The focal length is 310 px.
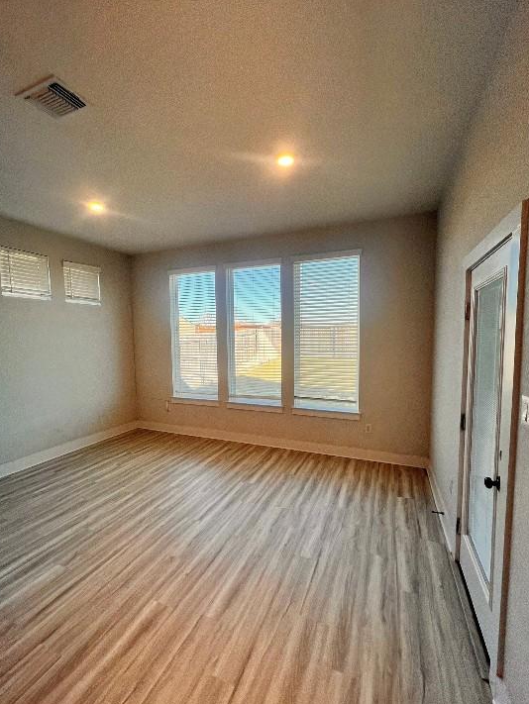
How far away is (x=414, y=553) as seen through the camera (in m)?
2.16

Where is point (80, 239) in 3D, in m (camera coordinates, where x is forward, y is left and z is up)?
(4.36, 2.59, 1.58)

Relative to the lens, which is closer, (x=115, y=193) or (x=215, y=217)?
(x=115, y=193)

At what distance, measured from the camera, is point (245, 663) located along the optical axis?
1.40 m

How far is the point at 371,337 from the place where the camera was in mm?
3790

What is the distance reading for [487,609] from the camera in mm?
1450

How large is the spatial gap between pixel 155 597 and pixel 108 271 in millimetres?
4451

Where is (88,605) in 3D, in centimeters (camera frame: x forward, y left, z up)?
(173, 102, -147)

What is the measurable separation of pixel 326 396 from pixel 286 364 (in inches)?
26.7

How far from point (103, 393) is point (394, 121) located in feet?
15.8

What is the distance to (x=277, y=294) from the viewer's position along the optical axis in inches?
167

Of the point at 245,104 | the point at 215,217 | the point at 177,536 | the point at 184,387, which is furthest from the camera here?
the point at 184,387

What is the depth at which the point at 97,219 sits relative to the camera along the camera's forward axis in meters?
3.67

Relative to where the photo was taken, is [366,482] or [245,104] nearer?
[245,104]

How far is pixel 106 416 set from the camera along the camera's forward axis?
479 centimetres

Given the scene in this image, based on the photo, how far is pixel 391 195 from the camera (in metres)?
3.10

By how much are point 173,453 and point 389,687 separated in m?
3.34

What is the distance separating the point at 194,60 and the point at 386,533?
3.26 m

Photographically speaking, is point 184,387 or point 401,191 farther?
point 184,387

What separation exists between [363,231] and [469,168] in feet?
5.78

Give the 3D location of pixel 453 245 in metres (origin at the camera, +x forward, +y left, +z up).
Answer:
(2.55, -1.54, 0.86)

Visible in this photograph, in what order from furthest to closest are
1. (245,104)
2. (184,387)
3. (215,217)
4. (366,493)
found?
(184,387)
(215,217)
(366,493)
(245,104)

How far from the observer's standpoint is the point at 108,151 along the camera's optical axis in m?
2.34
